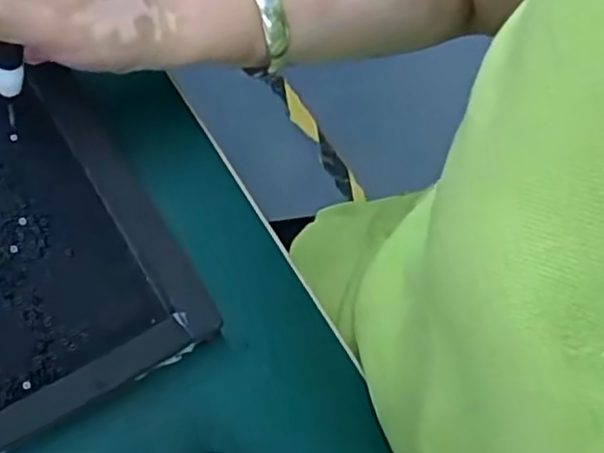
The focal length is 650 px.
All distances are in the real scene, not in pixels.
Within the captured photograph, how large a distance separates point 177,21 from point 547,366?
22.5 centimetres

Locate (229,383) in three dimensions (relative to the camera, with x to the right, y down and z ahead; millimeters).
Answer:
(-39, 83, 334)

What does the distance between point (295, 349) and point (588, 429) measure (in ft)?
0.592

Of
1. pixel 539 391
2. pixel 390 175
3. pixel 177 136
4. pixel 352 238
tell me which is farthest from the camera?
pixel 390 175

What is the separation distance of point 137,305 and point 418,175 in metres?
0.961

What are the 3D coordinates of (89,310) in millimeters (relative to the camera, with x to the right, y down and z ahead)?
(-108, 42, 310)

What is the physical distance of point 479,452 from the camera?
23.4 cm

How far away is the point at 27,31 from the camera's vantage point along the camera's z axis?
274 millimetres

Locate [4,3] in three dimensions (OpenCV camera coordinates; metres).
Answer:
(-0.128, -0.096, 0.264)

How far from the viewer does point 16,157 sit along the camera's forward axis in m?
0.332

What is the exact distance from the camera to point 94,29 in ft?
0.947

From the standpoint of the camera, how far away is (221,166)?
0.375 m

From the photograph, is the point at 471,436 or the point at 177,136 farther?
the point at 177,136

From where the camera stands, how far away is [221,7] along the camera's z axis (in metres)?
0.336

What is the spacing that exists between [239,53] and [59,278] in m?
0.152

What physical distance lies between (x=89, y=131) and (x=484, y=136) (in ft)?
0.689

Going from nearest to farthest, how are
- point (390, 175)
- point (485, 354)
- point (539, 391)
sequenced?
point (539, 391) < point (485, 354) < point (390, 175)

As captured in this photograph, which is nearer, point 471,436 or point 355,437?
point 471,436

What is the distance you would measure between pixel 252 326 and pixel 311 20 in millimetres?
163

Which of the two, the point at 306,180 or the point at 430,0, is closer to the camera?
the point at 430,0

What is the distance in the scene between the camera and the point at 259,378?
341mm

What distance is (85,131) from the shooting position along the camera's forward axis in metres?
0.347

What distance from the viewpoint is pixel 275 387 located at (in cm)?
34.4
